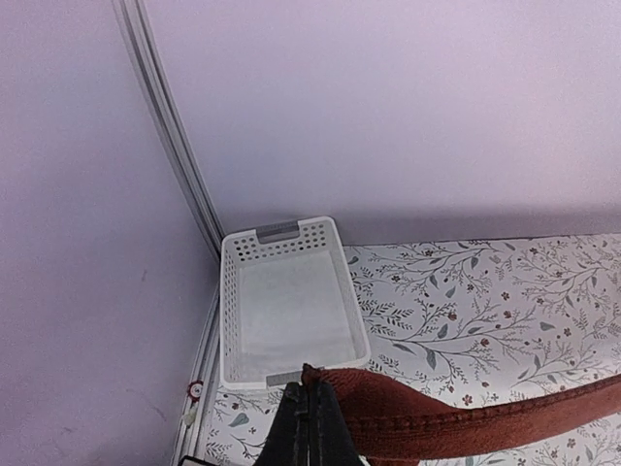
is the point at <564, 39> more distant from the lens than the point at <433, 294>
(Y/N)
N
Where along the depth axis is the point at <22, 161>, counting from the camera (inches)?
9.1 inches
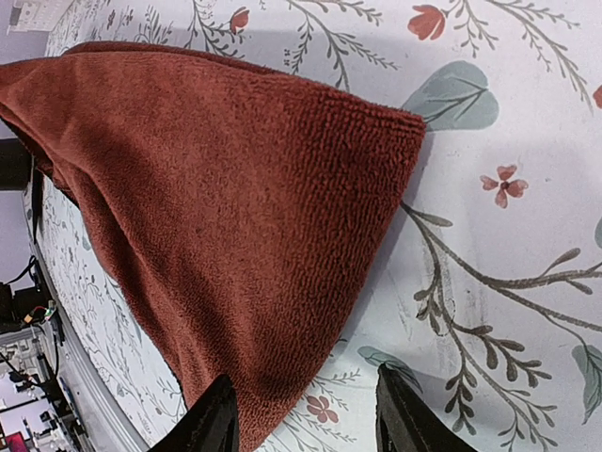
Where along the depth axis is the point at <301, 30>, counting from the camera (inches)?
3.8 inches
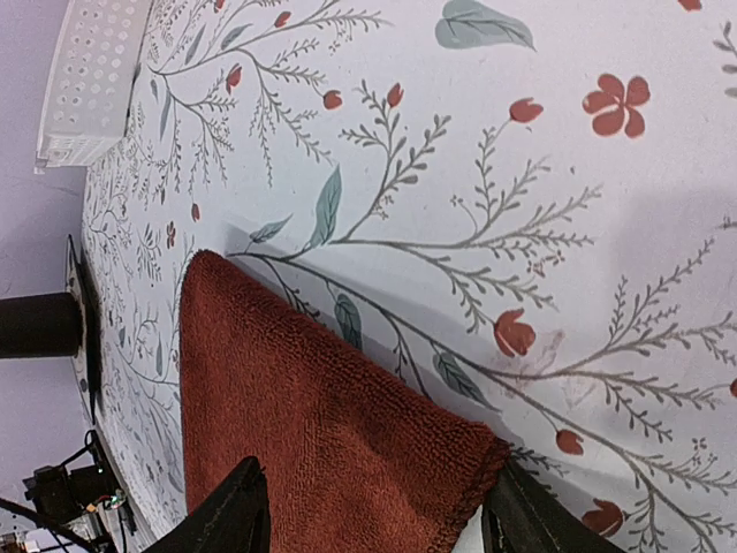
Where along the depth axis is the point at <373, 350>, counting from the camera (inches)?
4.7 inches
